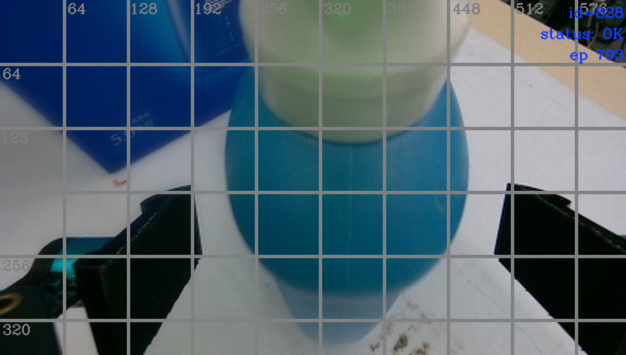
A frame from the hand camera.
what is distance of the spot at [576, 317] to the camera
0.071 meters
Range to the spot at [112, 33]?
0.181 meters
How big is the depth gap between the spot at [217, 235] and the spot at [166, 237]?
0.147 meters
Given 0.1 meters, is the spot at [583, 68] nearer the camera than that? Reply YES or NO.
NO
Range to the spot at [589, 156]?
0.248 meters
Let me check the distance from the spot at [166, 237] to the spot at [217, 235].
0.152 meters
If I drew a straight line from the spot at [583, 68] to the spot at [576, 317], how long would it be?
0.360 meters
